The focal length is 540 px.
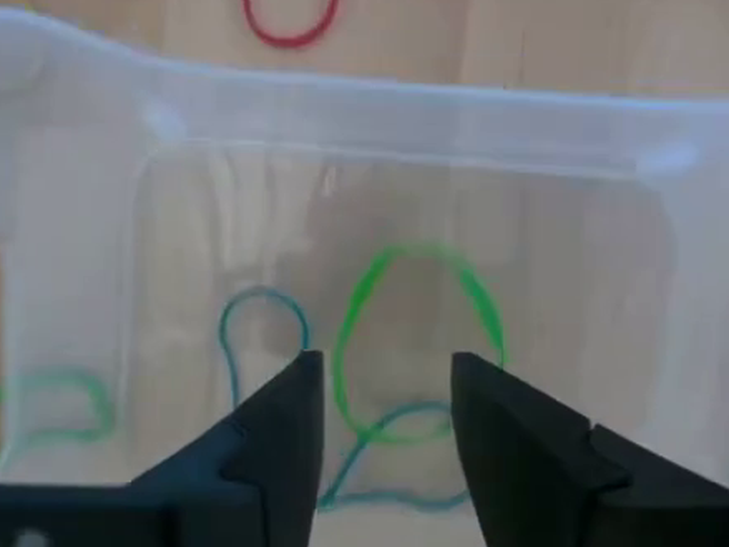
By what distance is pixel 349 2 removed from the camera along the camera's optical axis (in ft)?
0.54

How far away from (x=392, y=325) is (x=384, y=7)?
98mm

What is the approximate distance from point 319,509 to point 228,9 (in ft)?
0.54

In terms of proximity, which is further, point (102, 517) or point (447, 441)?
point (447, 441)

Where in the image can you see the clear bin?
(19, 175)

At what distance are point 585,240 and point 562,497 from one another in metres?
0.12

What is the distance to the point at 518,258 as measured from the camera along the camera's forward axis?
0.569ft

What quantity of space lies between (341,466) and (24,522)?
0.500ft

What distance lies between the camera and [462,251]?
172mm

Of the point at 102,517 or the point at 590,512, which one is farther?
the point at 590,512

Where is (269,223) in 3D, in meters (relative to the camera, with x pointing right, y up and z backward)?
(-0.030, 0.016, -0.170)

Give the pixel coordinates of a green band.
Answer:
(417, 343)

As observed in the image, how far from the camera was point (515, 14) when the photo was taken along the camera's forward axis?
0.547 ft

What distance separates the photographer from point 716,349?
0.18 meters

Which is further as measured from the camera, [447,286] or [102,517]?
[447,286]

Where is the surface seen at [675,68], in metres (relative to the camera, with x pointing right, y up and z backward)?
(0.093, 0.061, -0.170)

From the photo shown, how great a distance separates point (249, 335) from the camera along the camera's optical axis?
171 mm

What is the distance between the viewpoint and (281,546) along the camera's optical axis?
0.07 meters

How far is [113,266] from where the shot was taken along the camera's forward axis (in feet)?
0.56
